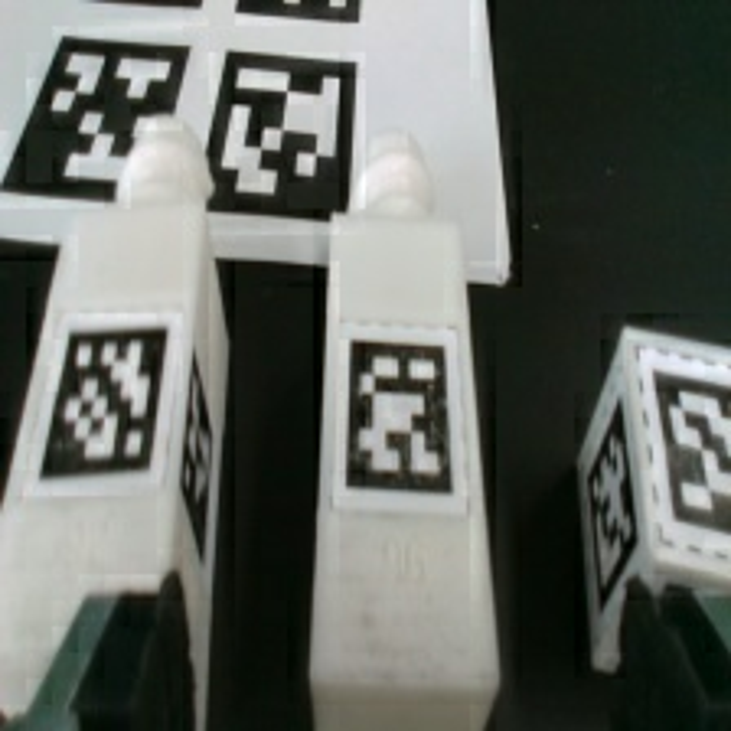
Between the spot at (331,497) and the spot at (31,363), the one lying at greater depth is the spot at (31,363).
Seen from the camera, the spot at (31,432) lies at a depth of 9.4 cm.
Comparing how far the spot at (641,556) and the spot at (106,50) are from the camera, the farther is the spot at (106,50).
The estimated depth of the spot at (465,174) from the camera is 16.9 cm.
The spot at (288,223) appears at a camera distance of 15.8 cm.
